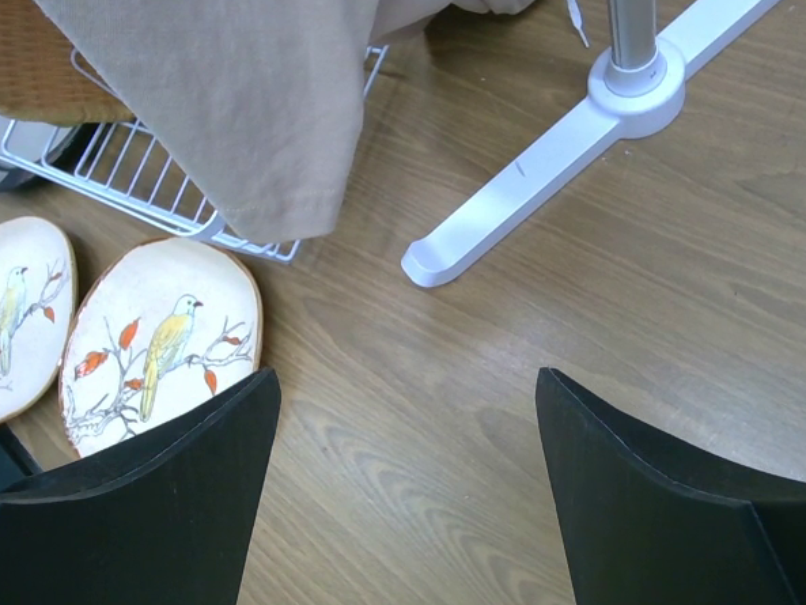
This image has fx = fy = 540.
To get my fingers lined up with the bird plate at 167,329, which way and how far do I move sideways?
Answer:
0.201 meters to the left.
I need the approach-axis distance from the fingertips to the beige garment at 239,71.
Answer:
About 0.123 meters.
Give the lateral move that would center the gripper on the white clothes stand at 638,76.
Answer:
0.131 meters to the right.
